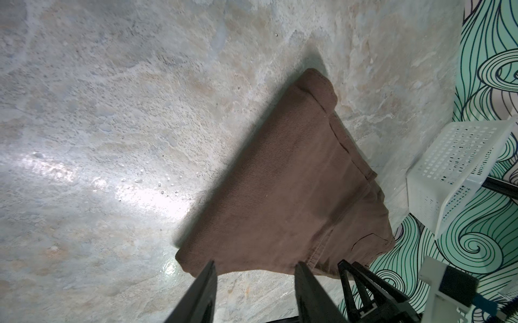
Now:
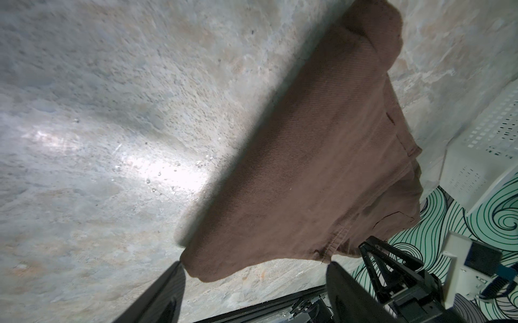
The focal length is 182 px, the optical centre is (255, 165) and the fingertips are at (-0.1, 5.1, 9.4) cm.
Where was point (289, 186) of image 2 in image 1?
[265, 193]
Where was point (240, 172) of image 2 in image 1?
[228, 181]
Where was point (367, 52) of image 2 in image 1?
[311, 102]
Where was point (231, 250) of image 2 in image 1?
[219, 247]
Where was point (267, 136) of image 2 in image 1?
[248, 155]
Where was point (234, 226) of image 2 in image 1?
[222, 224]
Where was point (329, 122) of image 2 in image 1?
[291, 146]
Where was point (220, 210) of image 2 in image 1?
[211, 211]
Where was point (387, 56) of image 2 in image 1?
[326, 105]
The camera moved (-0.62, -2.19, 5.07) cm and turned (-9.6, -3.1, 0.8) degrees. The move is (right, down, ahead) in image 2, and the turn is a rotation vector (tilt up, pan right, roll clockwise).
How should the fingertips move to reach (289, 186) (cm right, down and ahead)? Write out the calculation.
In image 1: (265, 193)
Lens distortion: small
With the camera's turn undone = (265, 193) rotated by (9.6, 3.1, -0.8) degrees = (275, 162)
Parallax in y = 162 - 186 = -24 px
Pixels from centre = 162 - 165 = -3 px
Depth = (focal length · move down - pixels from centre · move ahead) / parallax = (182 · (-2.19) - (-3) · 5.07) / (-24) = (-398.58 - (-15.21)) / (-24) = -383.37 / (-24) = 16.0 cm
Right of the camera = (x - centre x) · depth / focal length = (289 - 255) · 16.0 / 182 = 3.0 cm
Down from the camera = (y - centre y) · depth / focal length = (186 - 165) · 16.0 / 182 = 1.8 cm
Offset = (right, down, depth) - fingertips = (3.0, 1.8, 16.0) - (-0.1, 5.1, 9.4) = (3.1, -3.3, 6.6) cm
Would closing now pinch that exact spot? no
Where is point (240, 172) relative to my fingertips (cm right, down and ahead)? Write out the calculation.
In image 1: (228, 181)
Lens distortion: small, but non-square pixels can throw off triangulation
Estimated depth ≈ 14.9 cm
Right of the camera = (x - centre x) · depth / focal length = (240 - 255) · 14.9 / 182 = -1.2 cm
Down from the camera = (y - centre y) · depth / focal length = (172 - 165) · 14.9 / 182 = 0.6 cm
Offset = (right, down, depth) - fingertips = (-1.2, 0.6, 14.9) - (-0.1, 5.1, 9.4) = (-1.1, -4.5, 5.5) cm
Would closing now pinch that exact spot? no
